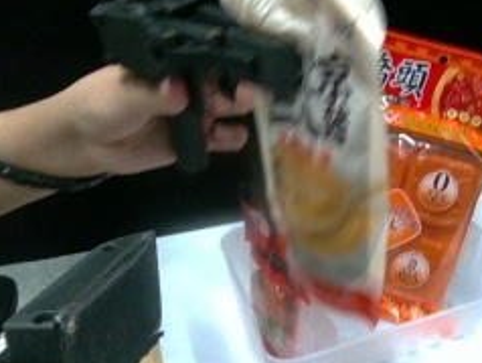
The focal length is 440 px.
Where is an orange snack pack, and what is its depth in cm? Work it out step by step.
Pixel: (452, 136)
Opposite edges: (449, 45), (449, 284)
Size in pixels = 284 − 45 = 239 px
Physical size ≈ 22.3 cm
Distance from the camera = focal length × physical size / size in pixels = 440 × 22.3 / 239 = 41.1 cm
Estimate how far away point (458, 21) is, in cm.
134.6
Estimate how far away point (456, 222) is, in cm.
41.5
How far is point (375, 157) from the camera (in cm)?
17.6
